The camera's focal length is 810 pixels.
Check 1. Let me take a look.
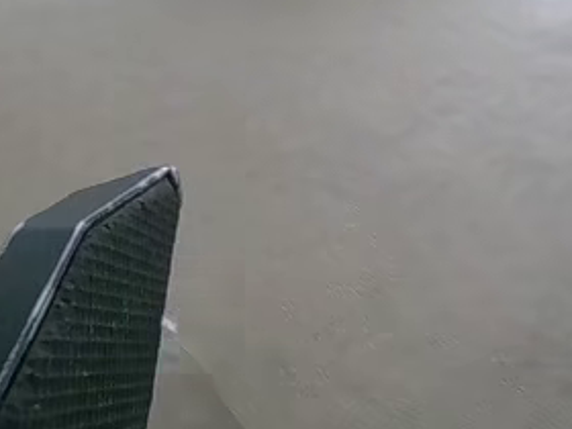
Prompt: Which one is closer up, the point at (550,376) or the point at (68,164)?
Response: the point at (550,376)

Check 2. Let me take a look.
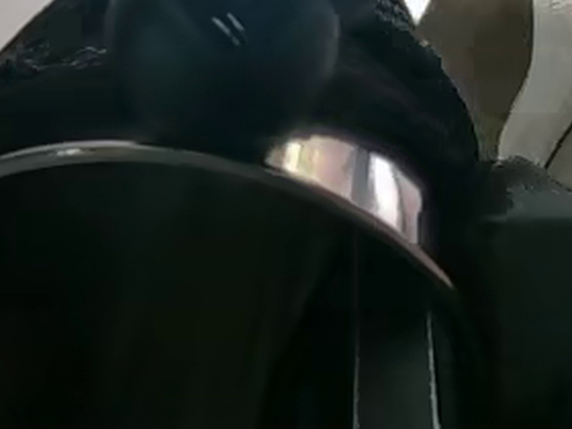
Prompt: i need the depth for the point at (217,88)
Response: about 2.5 in

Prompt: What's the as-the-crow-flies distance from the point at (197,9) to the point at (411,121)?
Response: about 1.1 in

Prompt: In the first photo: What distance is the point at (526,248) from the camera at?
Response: about 5.1 in

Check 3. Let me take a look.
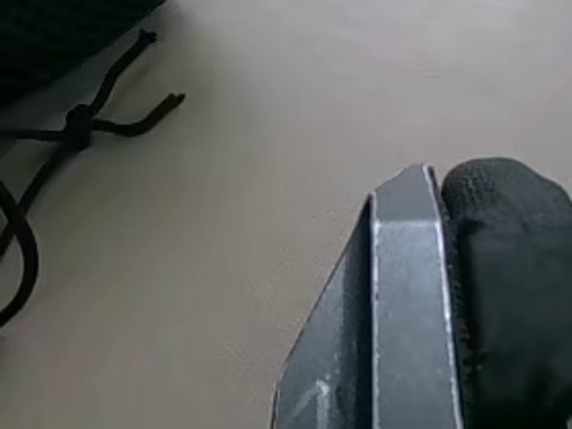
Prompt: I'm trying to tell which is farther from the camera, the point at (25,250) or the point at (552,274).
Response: the point at (25,250)

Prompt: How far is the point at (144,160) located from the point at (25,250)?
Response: about 1.2 in

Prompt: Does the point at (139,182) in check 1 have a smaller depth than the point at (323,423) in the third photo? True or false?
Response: false

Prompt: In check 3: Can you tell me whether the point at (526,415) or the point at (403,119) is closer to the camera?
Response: the point at (526,415)

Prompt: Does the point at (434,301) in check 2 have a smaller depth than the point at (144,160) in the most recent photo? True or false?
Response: true

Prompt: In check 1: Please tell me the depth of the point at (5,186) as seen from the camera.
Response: about 6.3 in

